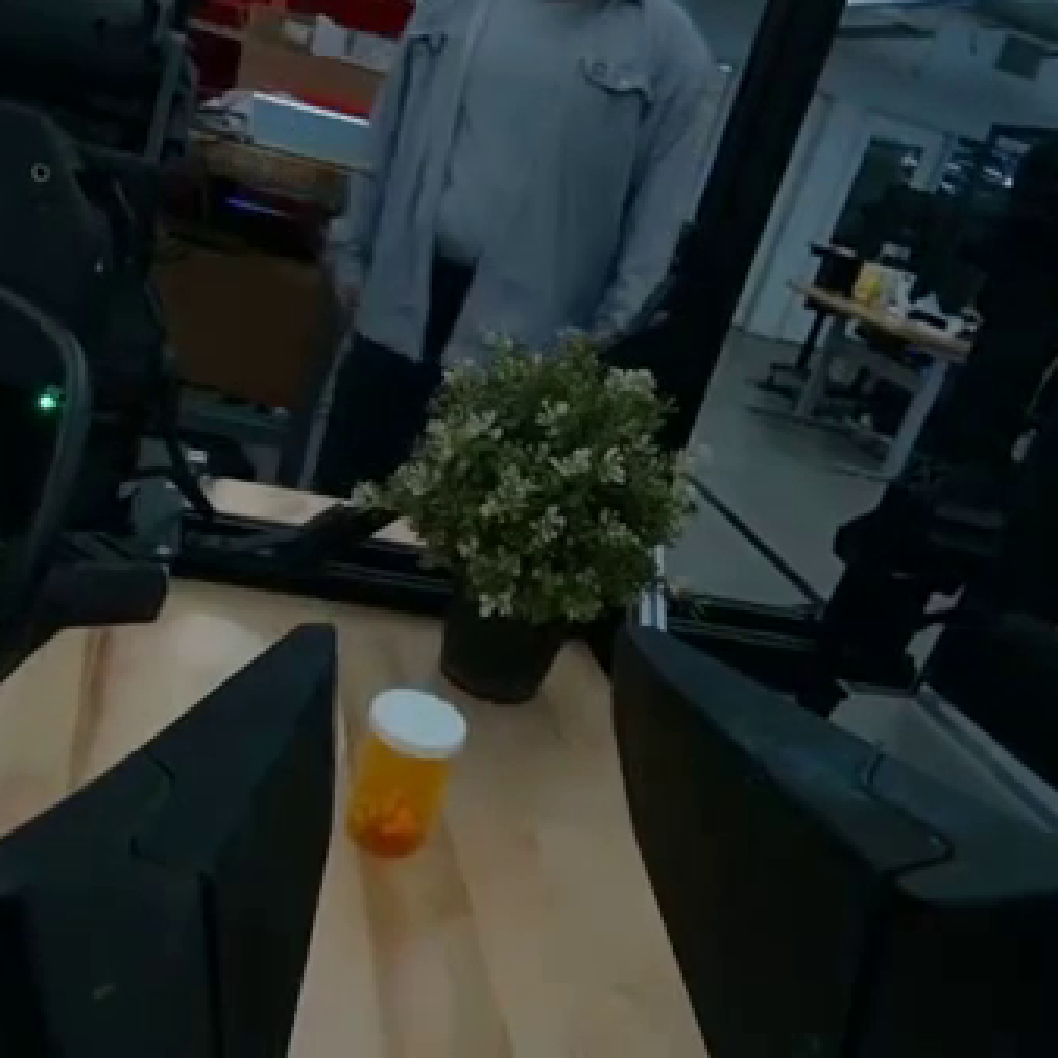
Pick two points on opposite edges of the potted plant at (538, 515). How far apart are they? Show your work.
Real size ≈ 15.5 cm
Opposite edges: (433, 401), (621, 606)
Size in the image = √((621 - 433)² + (606 - 401)²) = 278 px
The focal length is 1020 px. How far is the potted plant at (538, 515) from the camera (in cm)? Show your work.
Distance = focal length · real size / size in the image = 1020 · 15.5 / 278 = 56.9 cm
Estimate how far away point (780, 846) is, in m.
0.071
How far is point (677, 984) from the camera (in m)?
0.449
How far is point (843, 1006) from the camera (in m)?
0.064
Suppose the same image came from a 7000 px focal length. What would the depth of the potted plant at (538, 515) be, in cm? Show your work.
Distance = focal length · real size / size in the image = 7000 · 15.5 / 278 = 390.3 cm
